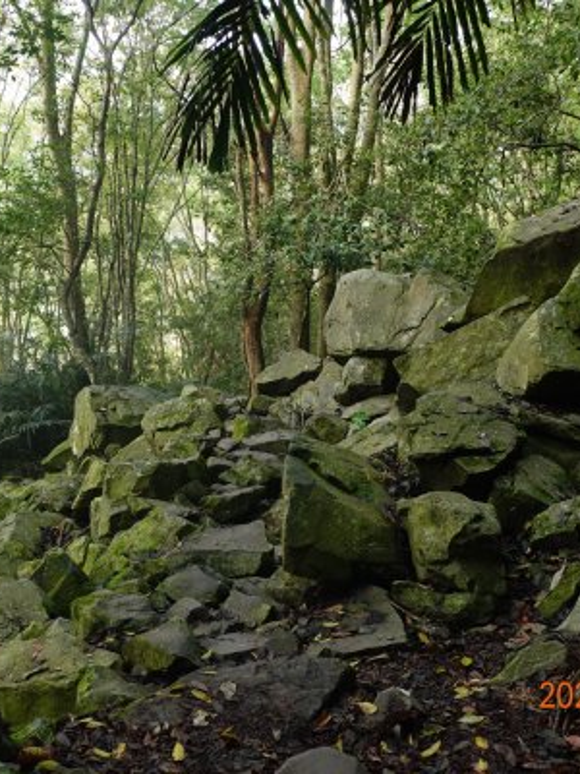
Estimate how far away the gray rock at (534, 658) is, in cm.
336.7
